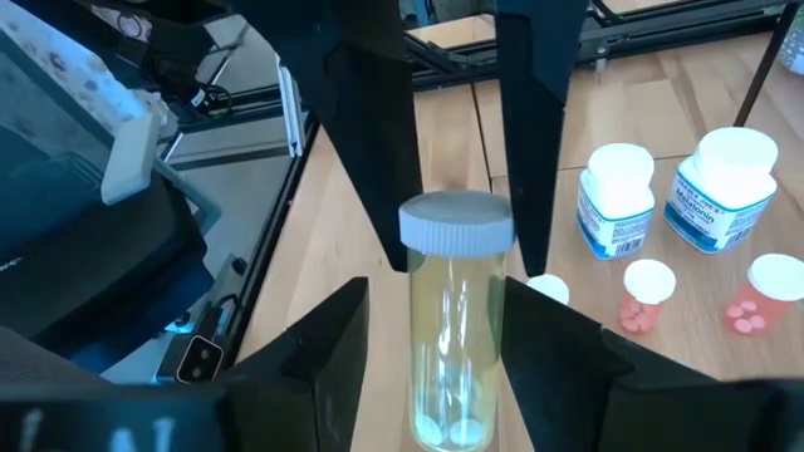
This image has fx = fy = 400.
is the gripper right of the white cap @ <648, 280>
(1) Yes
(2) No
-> (2) No
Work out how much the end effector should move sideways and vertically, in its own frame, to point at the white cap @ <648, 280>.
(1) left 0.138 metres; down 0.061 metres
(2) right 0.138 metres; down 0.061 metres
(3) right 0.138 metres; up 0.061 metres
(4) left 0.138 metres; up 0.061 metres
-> (2) right 0.138 metres; down 0.061 metres
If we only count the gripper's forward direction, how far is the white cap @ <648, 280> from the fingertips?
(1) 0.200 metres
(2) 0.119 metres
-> (2) 0.119 metres
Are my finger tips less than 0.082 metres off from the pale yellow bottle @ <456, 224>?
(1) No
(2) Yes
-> (2) Yes
